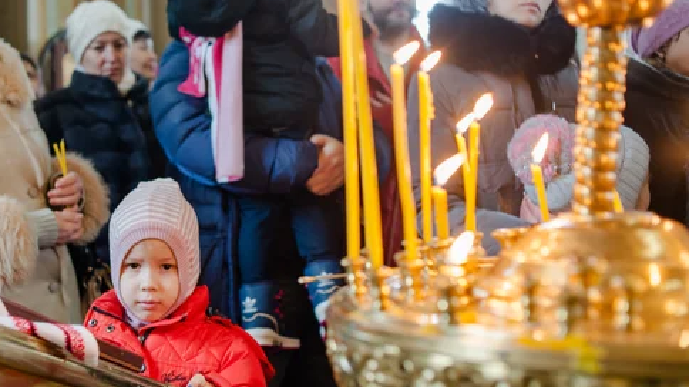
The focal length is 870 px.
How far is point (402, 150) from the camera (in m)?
0.809
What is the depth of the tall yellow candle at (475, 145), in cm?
95.6
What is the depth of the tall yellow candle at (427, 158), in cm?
84.4
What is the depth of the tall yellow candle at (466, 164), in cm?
93.3
